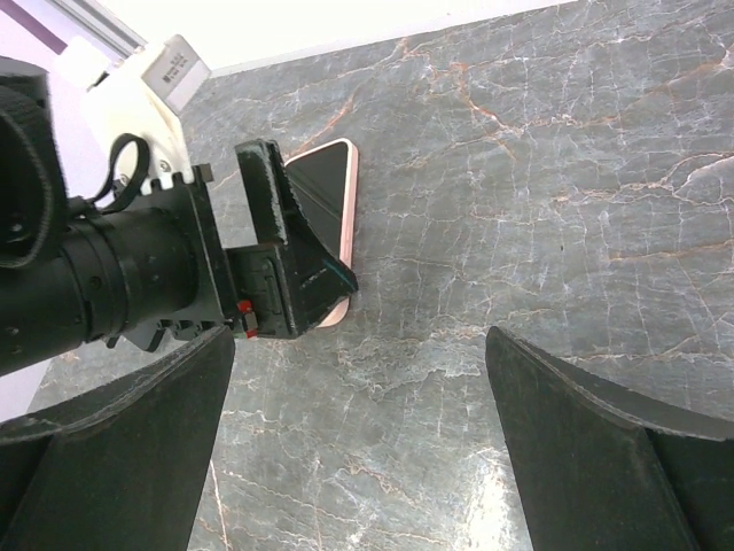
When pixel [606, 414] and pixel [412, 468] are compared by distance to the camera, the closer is pixel [606, 414].
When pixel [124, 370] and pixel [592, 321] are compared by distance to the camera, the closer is pixel [592, 321].
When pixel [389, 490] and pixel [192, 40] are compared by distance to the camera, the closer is pixel [389, 490].
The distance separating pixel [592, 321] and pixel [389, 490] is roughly 5 inches.
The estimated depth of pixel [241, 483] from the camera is 12 inches.
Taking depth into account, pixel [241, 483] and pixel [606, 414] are 11 inches apart.
